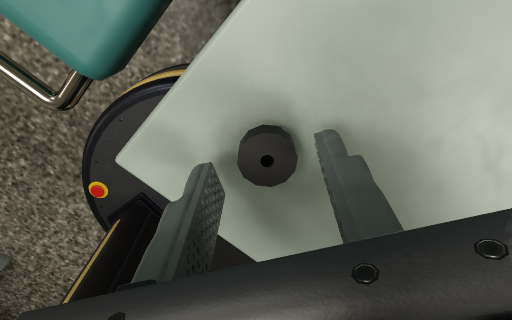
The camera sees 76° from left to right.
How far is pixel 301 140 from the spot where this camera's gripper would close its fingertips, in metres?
0.03

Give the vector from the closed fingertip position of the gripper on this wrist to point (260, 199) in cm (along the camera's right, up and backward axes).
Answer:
(-0.3, -2.0, -3.3)

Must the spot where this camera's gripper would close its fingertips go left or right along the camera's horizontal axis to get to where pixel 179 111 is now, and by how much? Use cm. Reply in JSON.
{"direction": "left", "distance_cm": 4.4}

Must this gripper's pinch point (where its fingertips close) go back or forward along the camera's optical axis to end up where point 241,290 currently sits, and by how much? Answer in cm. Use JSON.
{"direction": "back", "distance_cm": 9.3}

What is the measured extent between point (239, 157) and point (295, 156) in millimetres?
27

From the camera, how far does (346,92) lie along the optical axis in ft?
0.52

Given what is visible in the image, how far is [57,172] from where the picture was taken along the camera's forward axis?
1.09 metres

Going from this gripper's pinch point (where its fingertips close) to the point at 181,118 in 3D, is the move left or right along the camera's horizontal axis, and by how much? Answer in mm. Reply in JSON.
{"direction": "left", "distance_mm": 43}

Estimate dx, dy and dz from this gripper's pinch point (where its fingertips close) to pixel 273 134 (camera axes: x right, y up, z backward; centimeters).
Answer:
(0.3, 1.5, 0.2)

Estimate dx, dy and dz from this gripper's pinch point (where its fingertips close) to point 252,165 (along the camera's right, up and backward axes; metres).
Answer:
(-0.007, 0.000, -0.006)

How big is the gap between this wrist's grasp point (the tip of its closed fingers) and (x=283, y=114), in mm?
28

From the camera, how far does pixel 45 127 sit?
102.1 cm

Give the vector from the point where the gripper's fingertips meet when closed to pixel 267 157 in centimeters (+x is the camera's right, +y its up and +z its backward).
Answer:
(0.1, 0.4, -1.5)

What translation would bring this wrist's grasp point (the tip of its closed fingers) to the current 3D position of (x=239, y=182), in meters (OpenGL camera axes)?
(-0.015, -0.010, -0.028)

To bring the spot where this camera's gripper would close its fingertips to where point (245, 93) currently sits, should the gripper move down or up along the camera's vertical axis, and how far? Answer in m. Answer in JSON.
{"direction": "up", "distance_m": 0.035}

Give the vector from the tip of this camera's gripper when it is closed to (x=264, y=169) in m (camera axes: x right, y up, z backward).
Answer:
(-0.001, -0.002, -0.007)

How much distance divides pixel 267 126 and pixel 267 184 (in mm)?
29

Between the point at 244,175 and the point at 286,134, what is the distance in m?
0.03

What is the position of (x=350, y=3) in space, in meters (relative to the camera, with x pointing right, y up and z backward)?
(0.041, 0.068, -0.142)

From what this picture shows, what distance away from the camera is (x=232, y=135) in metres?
0.17
